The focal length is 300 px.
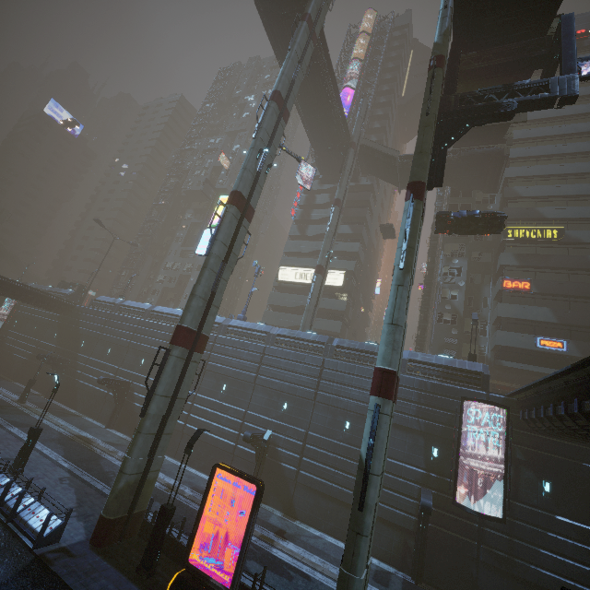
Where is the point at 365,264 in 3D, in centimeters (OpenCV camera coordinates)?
(1110, -486, 4644)

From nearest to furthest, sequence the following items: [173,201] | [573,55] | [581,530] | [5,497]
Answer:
[5,497] → [573,55] → [581,530] → [173,201]

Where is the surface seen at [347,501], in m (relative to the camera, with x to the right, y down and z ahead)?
(3.67, 14.54, 20.81)

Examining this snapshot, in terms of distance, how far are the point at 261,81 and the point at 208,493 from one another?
8804 centimetres

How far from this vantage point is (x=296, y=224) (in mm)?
49781

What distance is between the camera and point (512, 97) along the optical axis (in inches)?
622

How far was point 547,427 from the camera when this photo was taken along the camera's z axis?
1580 cm

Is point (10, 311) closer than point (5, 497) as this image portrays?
No

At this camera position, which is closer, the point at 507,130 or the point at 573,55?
the point at 573,55

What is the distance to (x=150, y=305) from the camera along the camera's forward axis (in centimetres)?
3769

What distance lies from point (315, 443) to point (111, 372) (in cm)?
2587

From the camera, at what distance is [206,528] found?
17.0 m

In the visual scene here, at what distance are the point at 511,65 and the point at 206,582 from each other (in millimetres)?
31541

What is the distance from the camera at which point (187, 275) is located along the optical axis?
2249 inches

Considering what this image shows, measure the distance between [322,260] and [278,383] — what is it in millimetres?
14123

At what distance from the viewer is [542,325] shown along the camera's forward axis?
2891 centimetres

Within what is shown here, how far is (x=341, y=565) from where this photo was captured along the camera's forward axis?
31.8 ft

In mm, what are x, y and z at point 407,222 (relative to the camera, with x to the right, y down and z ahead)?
(4818, -3087, 12586)

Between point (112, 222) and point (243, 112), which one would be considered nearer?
point (243, 112)

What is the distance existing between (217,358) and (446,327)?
82.8 feet

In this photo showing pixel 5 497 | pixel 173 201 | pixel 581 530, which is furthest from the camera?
pixel 173 201

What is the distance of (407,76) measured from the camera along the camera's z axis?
5759 centimetres

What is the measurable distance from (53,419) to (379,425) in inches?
1294
